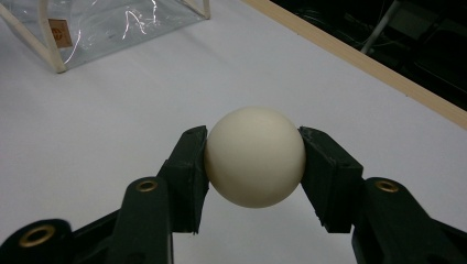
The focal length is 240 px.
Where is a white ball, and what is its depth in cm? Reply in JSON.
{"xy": [254, 156], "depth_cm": 7.5}
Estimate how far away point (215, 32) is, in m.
0.387
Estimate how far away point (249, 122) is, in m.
0.081
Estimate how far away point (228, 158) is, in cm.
7.7
